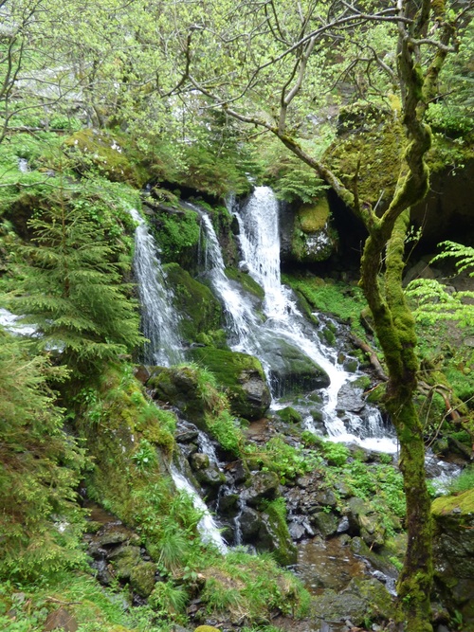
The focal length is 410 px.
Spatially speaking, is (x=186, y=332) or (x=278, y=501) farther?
(x=186, y=332)

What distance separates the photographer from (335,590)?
5617mm

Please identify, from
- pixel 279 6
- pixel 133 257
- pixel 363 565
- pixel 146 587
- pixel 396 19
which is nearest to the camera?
pixel 396 19

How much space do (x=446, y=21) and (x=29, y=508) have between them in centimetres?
534

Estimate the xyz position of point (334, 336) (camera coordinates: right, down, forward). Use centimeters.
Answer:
(346, 74, 1456)

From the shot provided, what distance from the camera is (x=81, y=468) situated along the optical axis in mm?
4855

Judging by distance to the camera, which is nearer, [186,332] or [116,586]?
[116,586]

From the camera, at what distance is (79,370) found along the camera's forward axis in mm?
5332

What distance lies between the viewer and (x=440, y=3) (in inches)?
152

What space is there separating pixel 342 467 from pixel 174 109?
1131 centimetres

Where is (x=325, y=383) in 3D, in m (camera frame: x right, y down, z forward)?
(2.63, 1.99, 12.13)

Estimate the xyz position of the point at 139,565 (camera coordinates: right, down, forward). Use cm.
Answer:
(-95, 245, 402)

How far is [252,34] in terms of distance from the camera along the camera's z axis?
5375mm

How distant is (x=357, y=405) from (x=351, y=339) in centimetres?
373

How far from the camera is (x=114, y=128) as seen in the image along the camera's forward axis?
13469mm

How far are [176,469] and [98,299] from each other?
259 centimetres

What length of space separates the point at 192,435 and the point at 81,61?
9.34 m

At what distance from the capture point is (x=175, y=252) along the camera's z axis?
11.9 metres

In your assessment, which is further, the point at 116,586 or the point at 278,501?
the point at 278,501

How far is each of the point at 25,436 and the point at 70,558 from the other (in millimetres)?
995

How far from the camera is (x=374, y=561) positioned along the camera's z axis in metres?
6.24

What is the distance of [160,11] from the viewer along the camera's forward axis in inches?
499

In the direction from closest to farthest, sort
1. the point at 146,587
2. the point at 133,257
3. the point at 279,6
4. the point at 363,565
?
1. the point at 146,587
2. the point at 363,565
3. the point at 133,257
4. the point at 279,6
